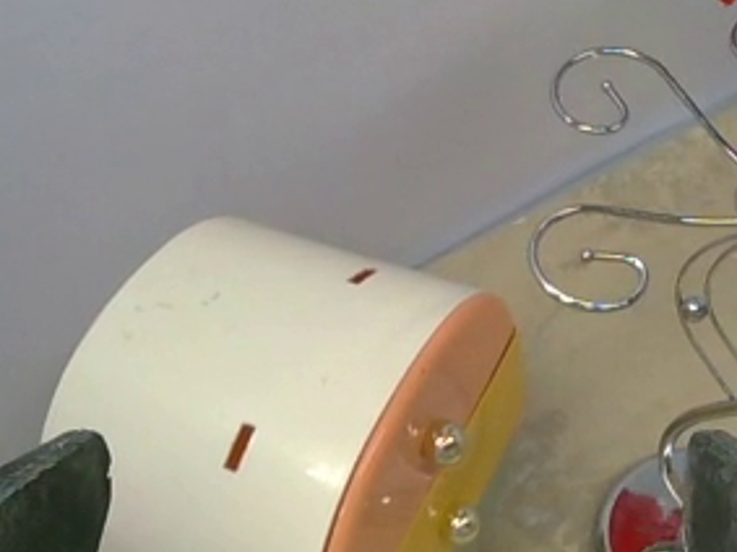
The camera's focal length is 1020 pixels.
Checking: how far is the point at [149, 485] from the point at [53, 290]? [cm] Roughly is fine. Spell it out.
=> Twenty-five centimetres.
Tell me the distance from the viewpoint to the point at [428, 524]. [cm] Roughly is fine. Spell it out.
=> Fifty-three centimetres.
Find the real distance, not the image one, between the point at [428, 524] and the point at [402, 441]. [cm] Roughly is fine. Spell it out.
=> Eight centimetres.
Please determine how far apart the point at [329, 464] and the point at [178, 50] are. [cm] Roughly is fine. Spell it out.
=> Thirty-one centimetres.
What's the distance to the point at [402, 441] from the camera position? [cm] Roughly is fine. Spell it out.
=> Forty-seven centimetres.
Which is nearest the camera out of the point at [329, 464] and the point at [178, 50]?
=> The point at [329, 464].
